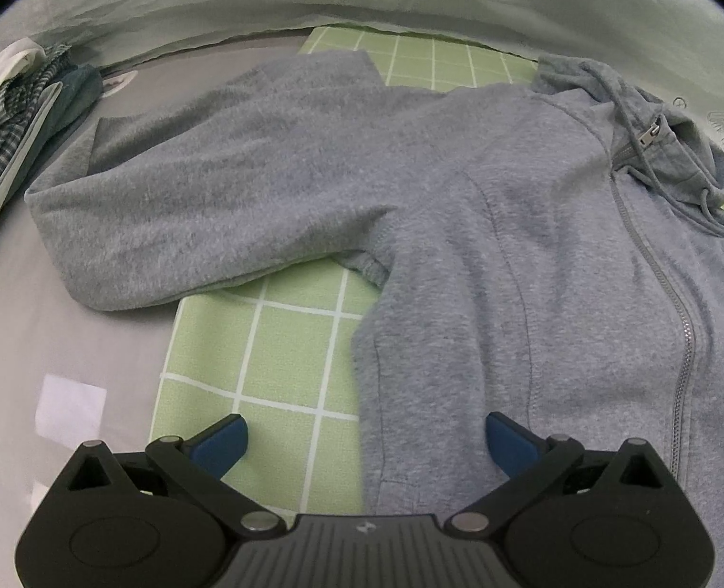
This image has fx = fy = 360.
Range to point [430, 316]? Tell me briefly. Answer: Seen from the camera, point [430, 316] lies at a depth of 15 cm.
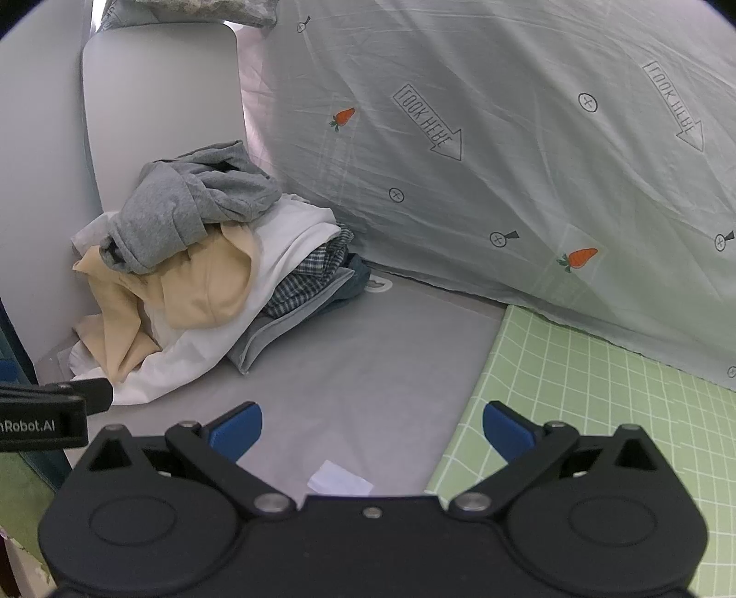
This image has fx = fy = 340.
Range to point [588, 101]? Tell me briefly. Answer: Seen from the camera, point [588, 101] lies at a depth of 32 cm.
